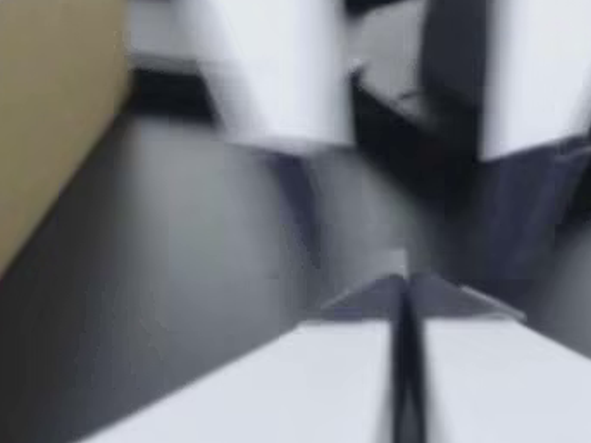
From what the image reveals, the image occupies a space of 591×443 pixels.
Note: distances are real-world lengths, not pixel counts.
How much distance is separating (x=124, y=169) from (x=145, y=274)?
0.091 meters

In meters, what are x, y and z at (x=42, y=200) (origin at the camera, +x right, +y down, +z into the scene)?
(-0.122, -0.010, 0.550)

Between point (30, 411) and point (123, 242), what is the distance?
0.376 ft

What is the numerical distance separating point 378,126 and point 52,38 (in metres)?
0.185

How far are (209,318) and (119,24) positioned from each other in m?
0.207

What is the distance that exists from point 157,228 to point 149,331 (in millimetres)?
77

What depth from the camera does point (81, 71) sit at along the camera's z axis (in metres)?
0.577

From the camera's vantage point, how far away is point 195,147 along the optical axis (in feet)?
2.002

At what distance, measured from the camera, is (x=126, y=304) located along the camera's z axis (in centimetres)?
50.1

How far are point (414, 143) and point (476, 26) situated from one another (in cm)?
7.4

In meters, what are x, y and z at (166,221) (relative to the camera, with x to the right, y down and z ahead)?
(-0.063, 0.000, 0.552)

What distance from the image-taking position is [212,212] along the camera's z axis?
0.558 meters

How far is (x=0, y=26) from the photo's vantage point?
478 millimetres

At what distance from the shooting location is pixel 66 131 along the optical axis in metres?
0.569

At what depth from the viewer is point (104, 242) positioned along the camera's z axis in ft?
1.766

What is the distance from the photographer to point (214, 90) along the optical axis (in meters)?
0.650

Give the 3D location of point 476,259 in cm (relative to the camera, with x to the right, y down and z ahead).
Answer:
(8.7, 1.8, 52.5)

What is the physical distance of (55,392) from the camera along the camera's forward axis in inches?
17.91
